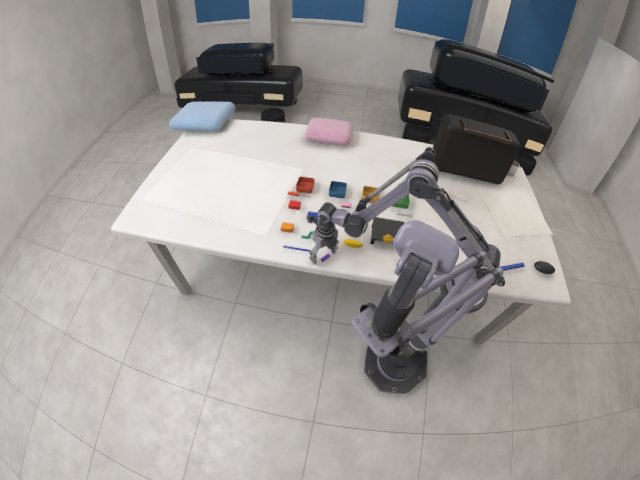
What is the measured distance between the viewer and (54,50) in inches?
72.53

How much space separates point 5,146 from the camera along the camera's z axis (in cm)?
164.6

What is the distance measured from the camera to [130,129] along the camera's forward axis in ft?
10.12

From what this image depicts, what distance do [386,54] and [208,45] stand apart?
8.384 feet

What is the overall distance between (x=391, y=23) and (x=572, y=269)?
11.236 ft

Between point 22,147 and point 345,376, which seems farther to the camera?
point 22,147

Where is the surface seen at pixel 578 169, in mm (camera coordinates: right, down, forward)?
(3017, -823, 2509)

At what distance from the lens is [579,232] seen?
7.463ft

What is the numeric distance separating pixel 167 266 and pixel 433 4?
386.3cm

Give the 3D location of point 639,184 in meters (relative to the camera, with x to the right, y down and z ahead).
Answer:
(3.618, -0.629, 1.949)

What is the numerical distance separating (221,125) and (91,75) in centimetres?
273.9

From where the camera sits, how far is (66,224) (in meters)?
2.11

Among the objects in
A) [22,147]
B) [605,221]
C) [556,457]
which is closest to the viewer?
[556,457]

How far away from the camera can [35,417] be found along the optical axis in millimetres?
1088

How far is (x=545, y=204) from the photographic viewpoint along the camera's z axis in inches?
97.96

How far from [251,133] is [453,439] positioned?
2.10 meters

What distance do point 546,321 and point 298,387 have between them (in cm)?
180.4

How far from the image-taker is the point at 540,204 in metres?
2.48

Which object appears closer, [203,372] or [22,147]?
[203,372]

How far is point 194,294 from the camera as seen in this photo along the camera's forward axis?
1.79 m

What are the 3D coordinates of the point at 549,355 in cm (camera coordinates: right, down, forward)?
(159.3, 80.2, 154.2)

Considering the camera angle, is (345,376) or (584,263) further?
(584,263)

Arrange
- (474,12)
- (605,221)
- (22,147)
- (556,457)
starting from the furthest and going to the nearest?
(474,12) → (605,221) → (22,147) → (556,457)
